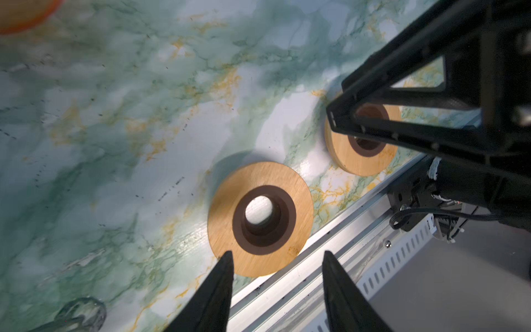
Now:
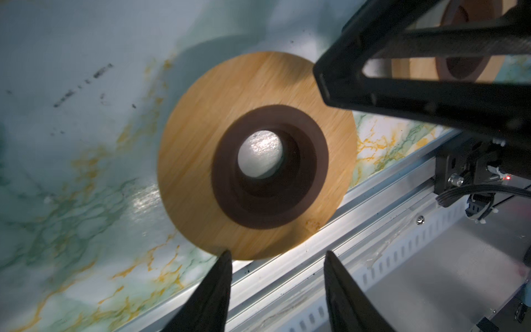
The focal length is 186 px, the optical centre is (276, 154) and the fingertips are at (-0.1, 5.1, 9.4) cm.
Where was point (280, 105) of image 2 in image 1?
[264, 185]
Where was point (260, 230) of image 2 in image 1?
[260, 256]
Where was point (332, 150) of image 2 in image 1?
[296, 203]
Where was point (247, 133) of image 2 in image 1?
[248, 202]
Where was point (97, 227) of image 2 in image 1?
[170, 264]
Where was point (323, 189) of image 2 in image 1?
[296, 227]
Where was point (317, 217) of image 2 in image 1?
[295, 245]
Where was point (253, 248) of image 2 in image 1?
[257, 268]
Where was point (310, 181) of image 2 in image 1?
[287, 223]
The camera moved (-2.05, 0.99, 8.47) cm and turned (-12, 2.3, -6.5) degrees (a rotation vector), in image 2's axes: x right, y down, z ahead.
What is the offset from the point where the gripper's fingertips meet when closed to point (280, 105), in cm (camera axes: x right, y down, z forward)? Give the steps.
Match in image 1: (264, 185)
Lens distortion: small, but non-square pixels can throw off triangulation
Depth ≈ 8.3 cm
Right of the camera ≈ 0.2 cm
Down from the camera ≈ -2.0 cm
From the fingertips = (right, down, depth) − fingertips = (0.2, -2.0, 8.3) − (-0.1, 5.1, 9.4) = (0.3, -7.1, -1.1) cm
Would closing now pinch that exact spot? no
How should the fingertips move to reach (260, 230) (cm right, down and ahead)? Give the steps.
Match in image 1: (260, 256)
Lens distortion: small, but non-square pixels can throw off triangulation
Depth ≈ 9.7 cm
Right of the camera ≈ -0.9 cm
Down from the camera ≈ 3.7 cm
From the fingertips = (right, down, depth) − fingertips = (-0.9, 3.7, 9.7) − (-0.1, 5.1, 9.4) = (-0.8, -1.4, 0.3) cm
Would closing now pinch that exact spot? maybe
